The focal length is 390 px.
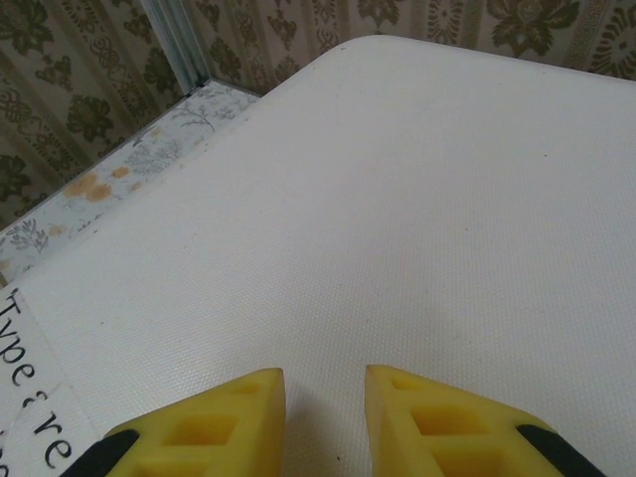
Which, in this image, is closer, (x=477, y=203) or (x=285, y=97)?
(x=477, y=203)

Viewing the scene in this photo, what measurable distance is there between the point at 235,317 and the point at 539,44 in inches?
13.22

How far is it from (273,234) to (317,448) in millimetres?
67

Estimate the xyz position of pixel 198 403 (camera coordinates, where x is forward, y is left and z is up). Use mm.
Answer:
(73, 23, -31)

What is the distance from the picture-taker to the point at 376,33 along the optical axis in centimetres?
40.2

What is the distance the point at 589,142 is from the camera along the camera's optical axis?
131 millimetres

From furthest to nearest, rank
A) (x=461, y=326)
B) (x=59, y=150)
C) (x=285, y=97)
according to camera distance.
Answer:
(x=59, y=150) → (x=285, y=97) → (x=461, y=326)

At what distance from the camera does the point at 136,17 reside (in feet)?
1.845

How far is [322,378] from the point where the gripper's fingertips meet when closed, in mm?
7

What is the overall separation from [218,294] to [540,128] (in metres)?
0.126

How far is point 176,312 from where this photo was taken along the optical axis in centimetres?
12.0

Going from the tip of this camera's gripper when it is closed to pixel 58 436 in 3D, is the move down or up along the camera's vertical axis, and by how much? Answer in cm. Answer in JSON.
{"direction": "down", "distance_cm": 1.9}

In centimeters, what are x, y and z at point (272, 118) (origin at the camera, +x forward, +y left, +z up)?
(17.0, 2.1, 5.2)

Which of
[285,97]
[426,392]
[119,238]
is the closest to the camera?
[426,392]

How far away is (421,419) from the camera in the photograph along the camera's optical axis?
0.071 m

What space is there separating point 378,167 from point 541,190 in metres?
0.054

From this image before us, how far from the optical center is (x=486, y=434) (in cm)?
6.2

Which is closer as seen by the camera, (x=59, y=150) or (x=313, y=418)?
(x=313, y=418)

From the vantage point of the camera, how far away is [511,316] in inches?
3.99

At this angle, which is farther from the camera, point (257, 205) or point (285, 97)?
point (285, 97)

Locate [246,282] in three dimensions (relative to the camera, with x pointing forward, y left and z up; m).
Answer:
(0.122, 0.023, -0.014)

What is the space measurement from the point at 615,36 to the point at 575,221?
0.256m

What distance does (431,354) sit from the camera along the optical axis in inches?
3.86

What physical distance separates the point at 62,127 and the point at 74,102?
0.039 metres

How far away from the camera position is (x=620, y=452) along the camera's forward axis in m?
0.084

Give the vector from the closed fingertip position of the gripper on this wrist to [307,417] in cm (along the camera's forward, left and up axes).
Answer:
(0.1, 0.4, -0.8)

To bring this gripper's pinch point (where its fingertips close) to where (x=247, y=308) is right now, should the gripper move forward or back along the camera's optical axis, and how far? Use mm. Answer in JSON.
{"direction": "forward", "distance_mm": 23}
